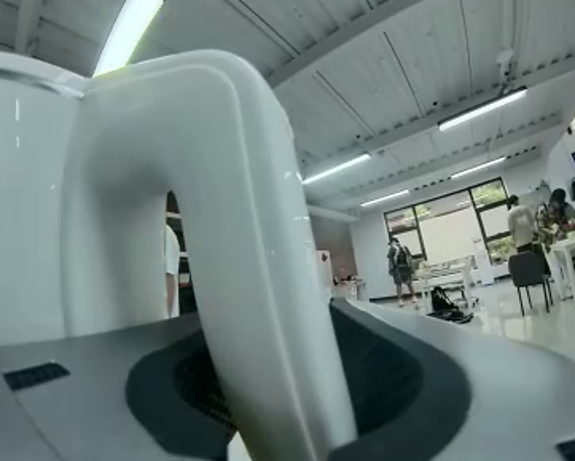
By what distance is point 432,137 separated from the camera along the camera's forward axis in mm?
3484

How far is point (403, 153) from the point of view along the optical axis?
13.141ft

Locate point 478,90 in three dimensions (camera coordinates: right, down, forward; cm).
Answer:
(252.0, -174.0, 225.4)

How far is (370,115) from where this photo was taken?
2810mm

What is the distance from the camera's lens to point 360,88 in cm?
230.0

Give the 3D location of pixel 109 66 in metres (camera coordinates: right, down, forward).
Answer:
(-1.293, -1.079, 1.241)

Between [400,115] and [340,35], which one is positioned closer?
[340,35]

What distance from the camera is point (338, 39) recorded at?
1.520 m

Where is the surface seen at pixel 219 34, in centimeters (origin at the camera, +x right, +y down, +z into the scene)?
(-59.4, -155.5, 152.8)

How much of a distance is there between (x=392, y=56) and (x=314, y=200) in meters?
4.170

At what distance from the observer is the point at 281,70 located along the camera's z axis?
1.913 m

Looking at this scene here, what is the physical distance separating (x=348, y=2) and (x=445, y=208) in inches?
219.67

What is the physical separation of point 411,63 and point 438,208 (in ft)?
15.007

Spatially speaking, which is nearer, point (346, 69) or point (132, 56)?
point (132, 56)

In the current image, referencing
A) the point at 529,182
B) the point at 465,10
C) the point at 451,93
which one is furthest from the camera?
the point at 529,182

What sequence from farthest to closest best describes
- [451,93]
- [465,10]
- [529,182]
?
[529,182] > [451,93] > [465,10]

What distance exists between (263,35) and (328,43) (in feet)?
1.822

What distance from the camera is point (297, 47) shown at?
1.721 metres

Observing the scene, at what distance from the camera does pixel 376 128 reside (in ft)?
10.208

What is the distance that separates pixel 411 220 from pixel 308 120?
425.5 cm

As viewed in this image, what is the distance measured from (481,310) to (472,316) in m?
0.425

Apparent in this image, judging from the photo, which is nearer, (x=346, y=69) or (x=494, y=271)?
(x=346, y=69)

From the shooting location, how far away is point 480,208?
499.6 centimetres
